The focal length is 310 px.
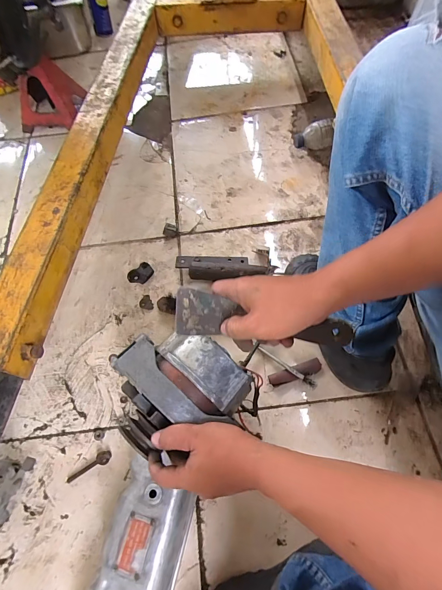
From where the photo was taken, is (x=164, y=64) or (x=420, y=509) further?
(x=164, y=64)

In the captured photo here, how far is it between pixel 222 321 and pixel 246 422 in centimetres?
29.0

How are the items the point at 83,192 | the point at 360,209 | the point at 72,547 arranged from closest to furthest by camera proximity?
the point at 360,209
the point at 72,547
the point at 83,192

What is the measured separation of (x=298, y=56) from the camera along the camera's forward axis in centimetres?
101.2

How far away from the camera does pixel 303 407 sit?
56.8cm

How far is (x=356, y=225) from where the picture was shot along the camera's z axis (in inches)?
15.59

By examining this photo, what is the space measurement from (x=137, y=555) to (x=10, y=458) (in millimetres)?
287

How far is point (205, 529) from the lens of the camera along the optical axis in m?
0.499

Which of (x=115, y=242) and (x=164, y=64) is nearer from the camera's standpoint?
(x=115, y=242)

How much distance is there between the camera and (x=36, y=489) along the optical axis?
52.2 cm

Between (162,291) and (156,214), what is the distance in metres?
0.206

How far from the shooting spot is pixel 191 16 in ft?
2.808

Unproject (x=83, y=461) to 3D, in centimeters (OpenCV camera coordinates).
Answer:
(-23.5, 28.4, 53.9)

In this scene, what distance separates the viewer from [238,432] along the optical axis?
339mm

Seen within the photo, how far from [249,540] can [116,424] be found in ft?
0.941

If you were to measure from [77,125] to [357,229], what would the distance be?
60.1cm

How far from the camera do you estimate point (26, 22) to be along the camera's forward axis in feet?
2.029

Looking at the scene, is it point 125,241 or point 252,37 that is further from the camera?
point 252,37

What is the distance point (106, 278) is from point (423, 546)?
66.0 centimetres

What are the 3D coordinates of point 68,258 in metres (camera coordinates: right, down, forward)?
(-0.278, -0.067, 0.573)

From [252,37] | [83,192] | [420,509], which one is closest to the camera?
[420,509]

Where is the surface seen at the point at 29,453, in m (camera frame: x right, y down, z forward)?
(-0.332, 0.274, 0.546)

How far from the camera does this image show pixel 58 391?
23.26 inches
